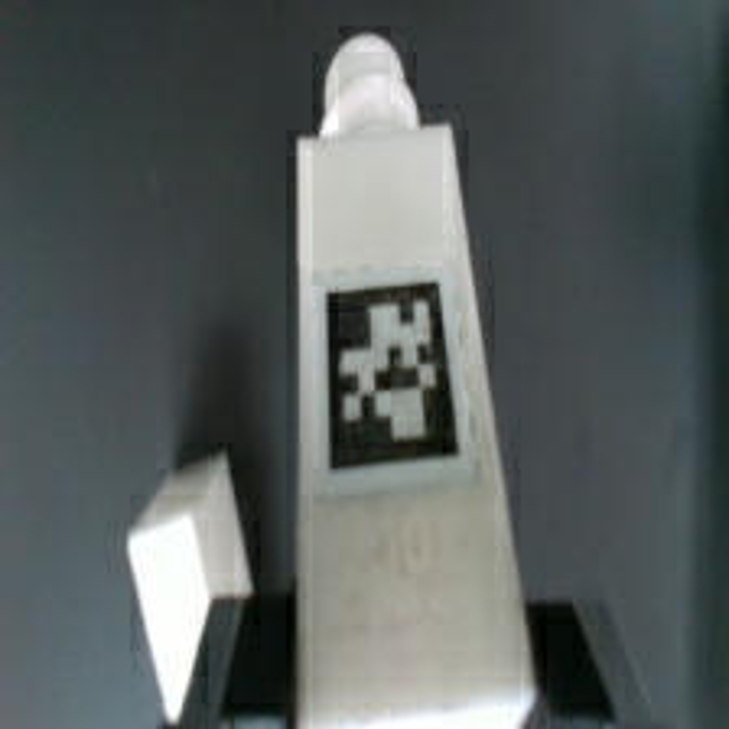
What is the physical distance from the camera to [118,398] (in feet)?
0.588

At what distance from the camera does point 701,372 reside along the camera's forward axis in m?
0.166

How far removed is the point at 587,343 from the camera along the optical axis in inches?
6.58

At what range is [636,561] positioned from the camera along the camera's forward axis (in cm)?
17.6

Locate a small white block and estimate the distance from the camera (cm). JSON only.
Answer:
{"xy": [187, 571], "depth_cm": 15.1}

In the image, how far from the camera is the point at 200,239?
0.170 m

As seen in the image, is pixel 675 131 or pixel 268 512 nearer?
pixel 675 131

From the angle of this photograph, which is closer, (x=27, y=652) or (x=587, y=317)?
(x=587, y=317)

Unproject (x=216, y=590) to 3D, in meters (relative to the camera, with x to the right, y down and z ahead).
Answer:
(-0.047, 0.040, 0.157)

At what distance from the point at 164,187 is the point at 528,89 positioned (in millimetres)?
117

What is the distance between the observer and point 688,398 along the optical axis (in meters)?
0.167

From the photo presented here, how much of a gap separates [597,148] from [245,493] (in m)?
0.132

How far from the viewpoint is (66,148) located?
169 mm

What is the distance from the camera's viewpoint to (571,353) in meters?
0.168

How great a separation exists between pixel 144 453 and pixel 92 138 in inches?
2.43

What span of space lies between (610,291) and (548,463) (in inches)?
1.46

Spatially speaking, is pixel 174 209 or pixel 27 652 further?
pixel 27 652

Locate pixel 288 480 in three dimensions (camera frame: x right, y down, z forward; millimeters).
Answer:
(-29, 24, 179)
